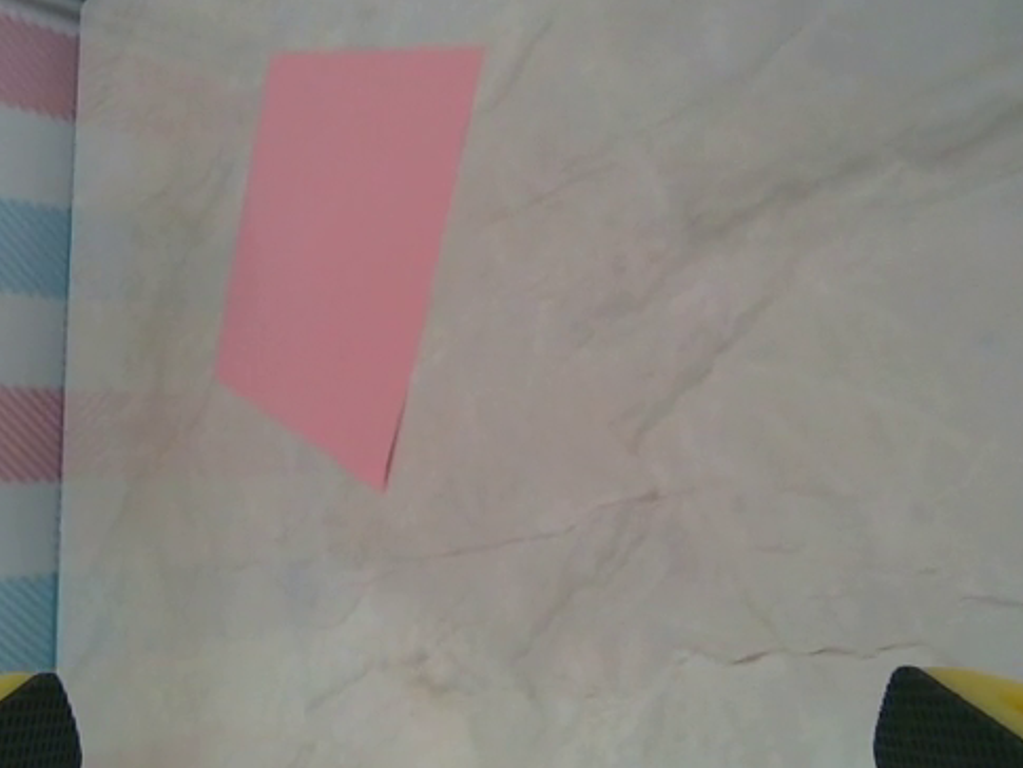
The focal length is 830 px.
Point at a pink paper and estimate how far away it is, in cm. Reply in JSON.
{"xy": [357, 148], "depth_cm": 39.2}
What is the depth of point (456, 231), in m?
0.334
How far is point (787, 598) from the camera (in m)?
0.222
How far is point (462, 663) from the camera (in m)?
0.319
